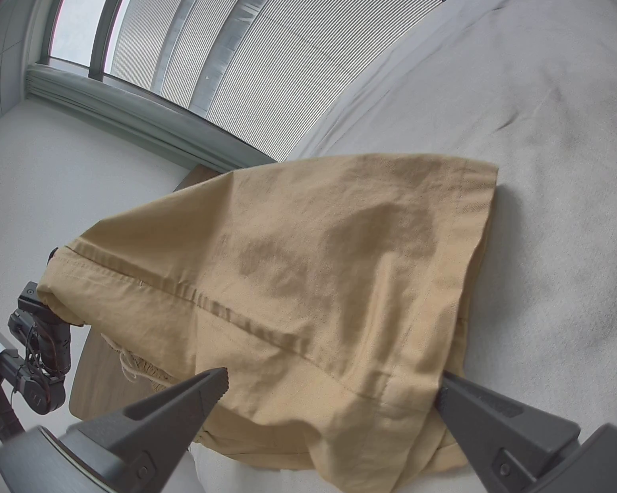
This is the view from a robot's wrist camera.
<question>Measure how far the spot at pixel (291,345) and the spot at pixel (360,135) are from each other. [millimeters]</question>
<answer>355mm</answer>
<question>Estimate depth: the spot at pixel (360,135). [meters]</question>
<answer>0.336m</answer>
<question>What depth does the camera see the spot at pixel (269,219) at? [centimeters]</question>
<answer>14.3cm</answer>
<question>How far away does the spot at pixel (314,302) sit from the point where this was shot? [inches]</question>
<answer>4.1in</answer>
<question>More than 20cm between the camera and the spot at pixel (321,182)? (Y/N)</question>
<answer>N</answer>
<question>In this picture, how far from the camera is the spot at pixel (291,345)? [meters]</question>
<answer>0.103m</answer>
